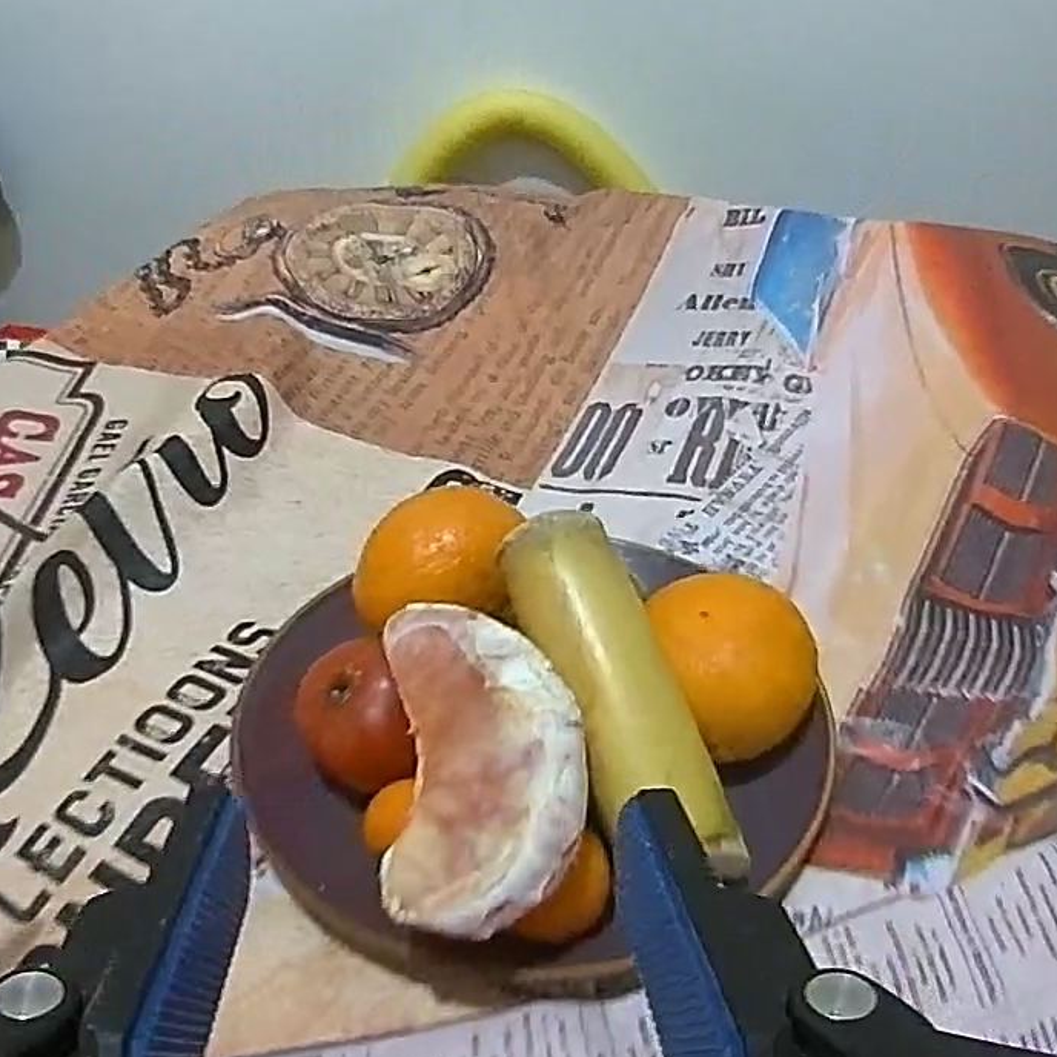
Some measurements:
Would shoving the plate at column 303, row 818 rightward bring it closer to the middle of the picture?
yes
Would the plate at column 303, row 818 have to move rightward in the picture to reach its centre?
yes
